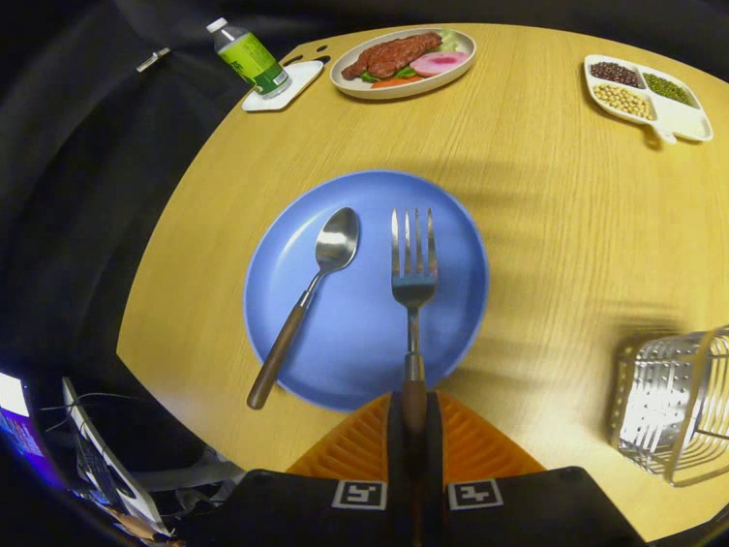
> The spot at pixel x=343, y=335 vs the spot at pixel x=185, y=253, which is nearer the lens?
The spot at pixel x=343, y=335.
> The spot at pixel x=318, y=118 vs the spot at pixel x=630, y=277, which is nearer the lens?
The spot at pixel x=630, y=277.
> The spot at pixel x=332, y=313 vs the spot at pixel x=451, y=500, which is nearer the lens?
The spot at pixel x=451, y=500.
